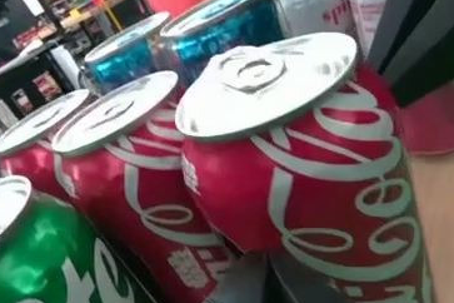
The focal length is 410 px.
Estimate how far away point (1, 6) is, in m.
2.712
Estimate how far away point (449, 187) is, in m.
0.220
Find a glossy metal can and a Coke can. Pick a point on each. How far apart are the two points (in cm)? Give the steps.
Glossy metal can: pixel (20, 148), depth ~ 17.4 cm
Coke can: pixel (298, 179), depth ~ 9.1 cm
Difference in the image plane ~ 10.7 cm
Depth difference = 17.4 - 9.1 = 8.3 cm
Total distance = sqrt(difference in the image plane**2 + depth difference**2) = sqrt(10.7**2 + 8.3**2) = 13.5 cm
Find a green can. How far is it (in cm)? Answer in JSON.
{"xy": [4, 279], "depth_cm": 10.2}
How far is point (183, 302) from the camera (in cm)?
15.9
